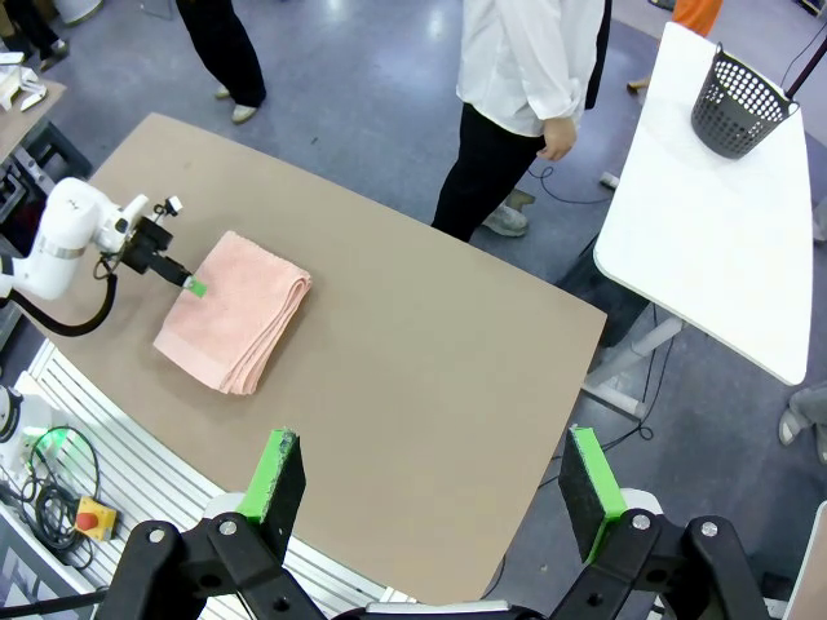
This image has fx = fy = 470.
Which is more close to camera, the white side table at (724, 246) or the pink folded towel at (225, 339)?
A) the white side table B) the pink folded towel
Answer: B) the pink folded towel
